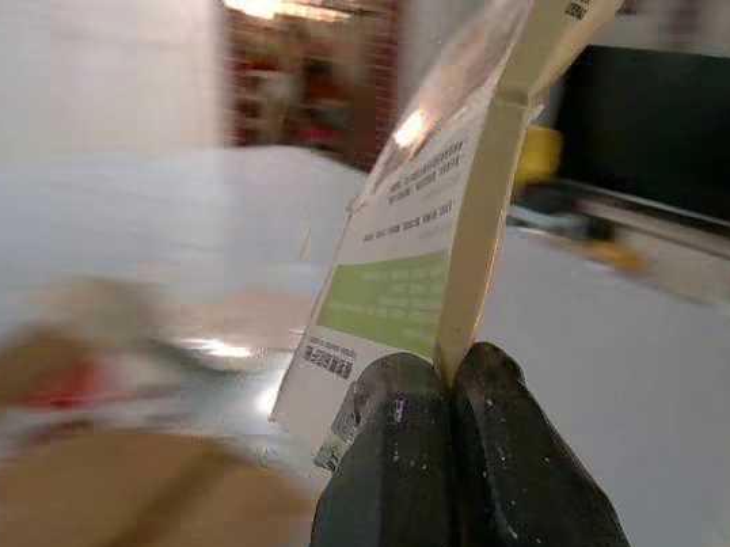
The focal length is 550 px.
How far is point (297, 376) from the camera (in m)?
0.191
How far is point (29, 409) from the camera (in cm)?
31.2
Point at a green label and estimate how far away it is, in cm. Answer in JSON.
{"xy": [387, 302], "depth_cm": 13.4}
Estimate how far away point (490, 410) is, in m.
0.073
